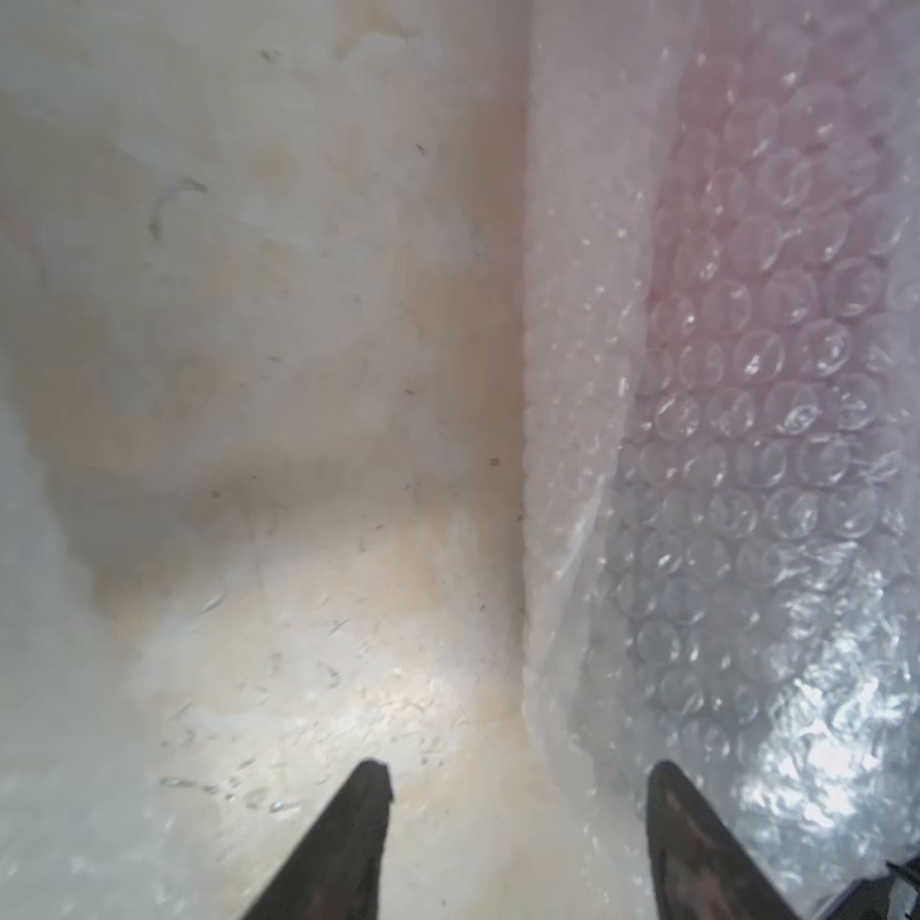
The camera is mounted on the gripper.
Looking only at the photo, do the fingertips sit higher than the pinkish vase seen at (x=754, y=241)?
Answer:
No.
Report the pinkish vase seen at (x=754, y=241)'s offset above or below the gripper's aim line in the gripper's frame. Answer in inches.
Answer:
Up: 3.2 inches.
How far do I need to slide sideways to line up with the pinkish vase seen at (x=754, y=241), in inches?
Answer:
Right: 1.9 inches.
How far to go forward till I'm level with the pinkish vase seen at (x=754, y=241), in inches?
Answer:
About 1.6 inches.
